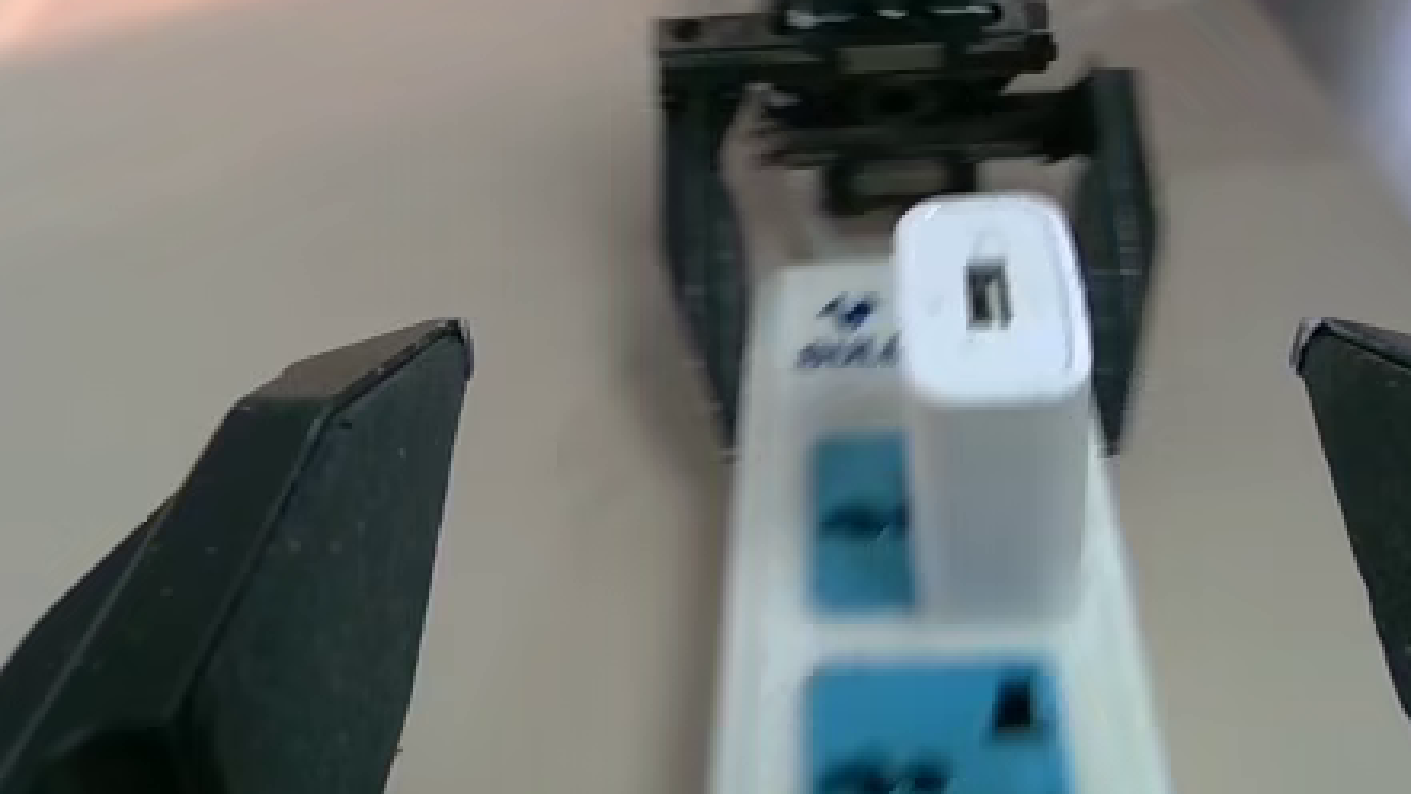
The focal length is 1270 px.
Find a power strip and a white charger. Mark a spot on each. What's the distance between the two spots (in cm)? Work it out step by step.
Power strip: pixel (894, 747), depth ≈ 16.9 cm
White charger: pixel (993, 305), depth ≈ 16.3 cm
Difference across the image ≈ 6.1 cm
Depth difference = 16.9 − 16.3 = 0.6 cm
Straight-line distance = √(difference across the image² + depth difference²) = √(6.1² + 0.6²) = 6.1 cm
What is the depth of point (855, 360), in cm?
22.4
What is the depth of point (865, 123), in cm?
27.9
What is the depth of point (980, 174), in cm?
29.3
